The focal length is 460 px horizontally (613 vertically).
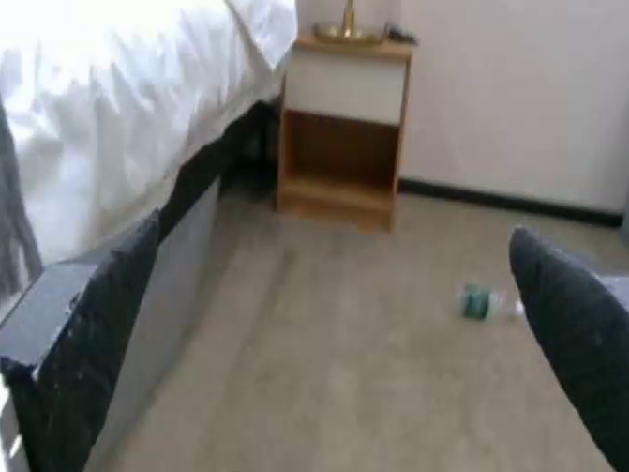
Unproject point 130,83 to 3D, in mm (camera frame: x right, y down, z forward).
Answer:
(-252, -156, 614)

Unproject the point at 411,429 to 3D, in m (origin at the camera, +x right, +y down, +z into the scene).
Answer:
(0.184, 0.279, 0.883)

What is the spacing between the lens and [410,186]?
182.3 centimetres

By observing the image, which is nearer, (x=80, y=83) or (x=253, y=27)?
(x=80, y=83)

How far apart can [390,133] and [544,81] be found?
542mm

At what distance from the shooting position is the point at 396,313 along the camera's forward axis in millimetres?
1183

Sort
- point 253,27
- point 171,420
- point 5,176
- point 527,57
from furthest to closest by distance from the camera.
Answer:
1. point 527,57
2. point 253,27
3. point 171,420
4. point 5,176

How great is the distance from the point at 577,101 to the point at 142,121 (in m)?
1.54

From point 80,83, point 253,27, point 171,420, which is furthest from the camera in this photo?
point 253,27

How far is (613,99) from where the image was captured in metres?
1.59

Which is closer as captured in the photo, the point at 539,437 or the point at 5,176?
the point at 5,176

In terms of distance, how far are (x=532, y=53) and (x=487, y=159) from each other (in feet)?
1.02

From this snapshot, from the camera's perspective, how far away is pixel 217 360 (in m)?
0.97

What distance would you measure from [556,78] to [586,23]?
15.0 cm

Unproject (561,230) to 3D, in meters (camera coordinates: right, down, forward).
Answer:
(0.892, -0.014, 1.678)

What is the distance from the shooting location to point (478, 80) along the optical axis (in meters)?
1.66

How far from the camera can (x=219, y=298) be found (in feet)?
3.79

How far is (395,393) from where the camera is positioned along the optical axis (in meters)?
0.96

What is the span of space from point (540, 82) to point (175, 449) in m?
1.49

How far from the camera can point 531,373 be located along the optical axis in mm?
1045

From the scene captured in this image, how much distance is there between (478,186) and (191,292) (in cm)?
119.9

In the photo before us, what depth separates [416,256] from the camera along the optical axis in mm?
1431

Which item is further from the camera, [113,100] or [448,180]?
[448,180]
